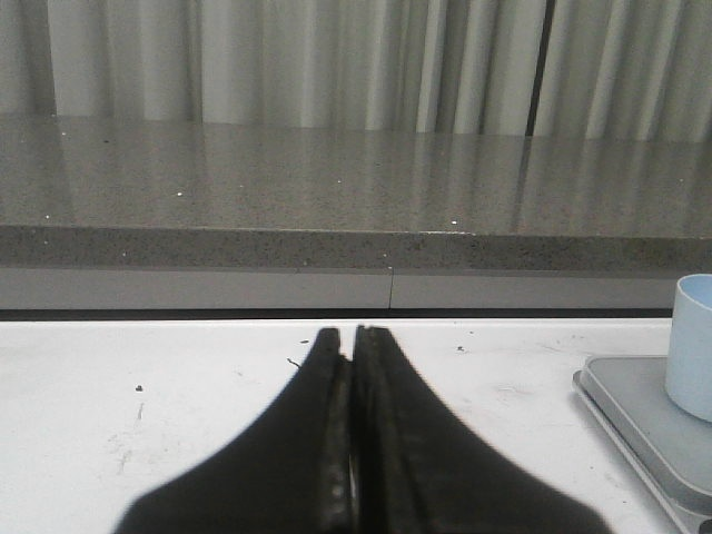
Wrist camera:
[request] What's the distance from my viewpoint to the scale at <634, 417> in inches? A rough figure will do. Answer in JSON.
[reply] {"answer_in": 15}
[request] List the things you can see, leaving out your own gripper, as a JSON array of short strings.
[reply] ["white work surface", "light blue cup", "flat grey object under the cup", "speckled stone-like ledge", "pale vertical panels or curtain"]
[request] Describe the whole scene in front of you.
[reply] Your dark gripper fingers reach in from the bottom over a mostly empty white surface with scattered dark specks and scuffs. On the right, a light blue cup-like container stands on a flat grey object with rounded corners. Behind the surface is a shiny, speckled stone-like ledge, with pale vertical folds or panels along the back.
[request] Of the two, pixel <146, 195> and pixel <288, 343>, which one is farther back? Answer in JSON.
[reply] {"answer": "pixel <146, 195>"}
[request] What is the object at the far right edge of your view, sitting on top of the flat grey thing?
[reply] It is a light blue cup or similar round container, partly cut off by the edge of the picture.
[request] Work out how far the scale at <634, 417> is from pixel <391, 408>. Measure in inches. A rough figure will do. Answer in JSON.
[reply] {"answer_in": 14}
